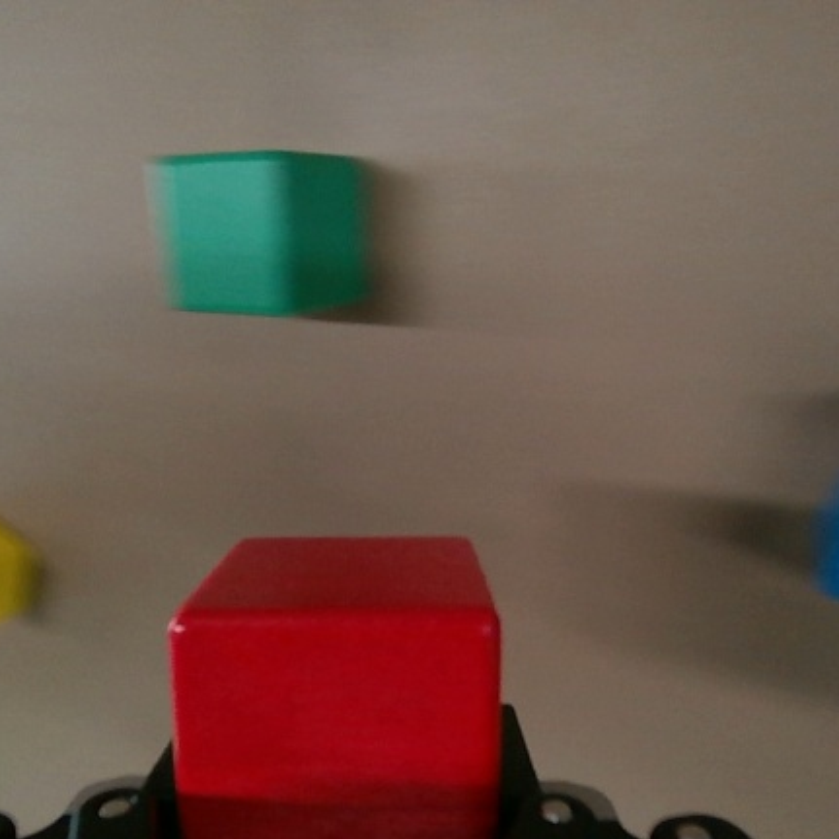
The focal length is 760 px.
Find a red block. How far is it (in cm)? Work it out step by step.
Position in the image: (337, 660)
Opposite edges: (175, 725), (498, 718)
Apparent size = √((498 − 175)² + (725 − 718)²) = 323 px
True size ≈ 5.0 cm
Distance = focal length × true size ÷ apparent size = 760 × 5.0 ÷ 323 = 11.8 cm
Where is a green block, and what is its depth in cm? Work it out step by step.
Position in the image: (259, 228)
Opposite edges: (160, 233), (364, 233)
Apparent size = 364 − 160 = 204 px
True size ≈ 6.6 cm
Distance = focal length × true size ÷ apparent size = 760 × 6.6 ÷ 204 = 24.6 cm
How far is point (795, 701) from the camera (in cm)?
24.6
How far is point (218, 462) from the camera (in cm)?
33.2
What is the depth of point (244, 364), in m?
0.309
